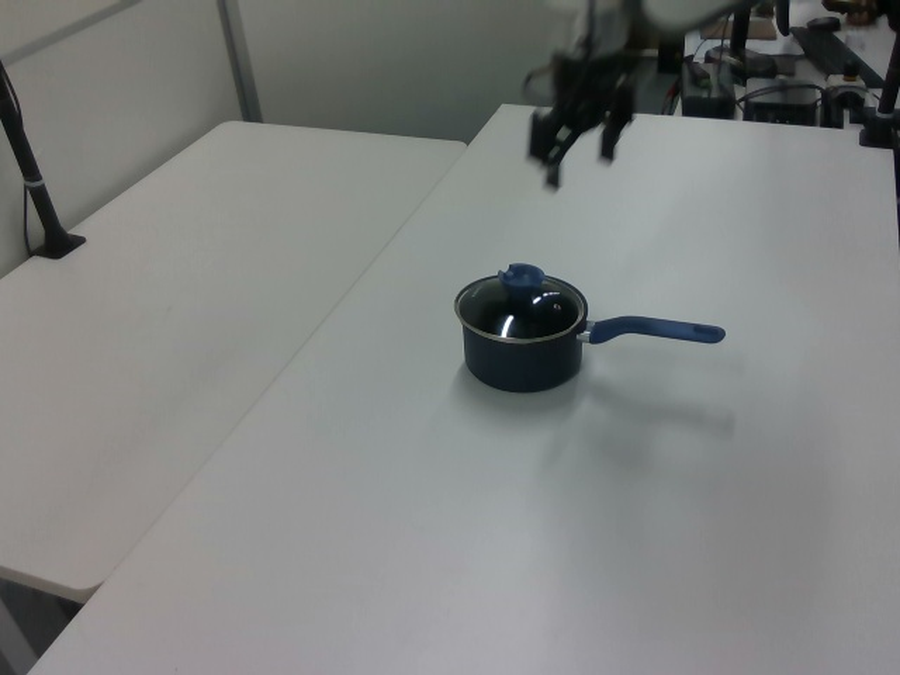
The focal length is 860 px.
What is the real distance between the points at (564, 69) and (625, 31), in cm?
7.3
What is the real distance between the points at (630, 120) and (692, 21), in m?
0.26
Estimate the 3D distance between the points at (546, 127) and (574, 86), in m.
0.05
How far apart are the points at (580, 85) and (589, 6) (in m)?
0.09
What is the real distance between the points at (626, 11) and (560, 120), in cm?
14.2
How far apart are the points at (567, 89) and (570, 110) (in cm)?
2.6
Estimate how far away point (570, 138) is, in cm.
97.6
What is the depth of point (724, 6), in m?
0.77
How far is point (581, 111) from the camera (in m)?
0.97
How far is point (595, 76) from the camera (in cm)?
92.3
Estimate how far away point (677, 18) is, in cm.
77.3
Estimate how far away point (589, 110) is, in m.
0.98
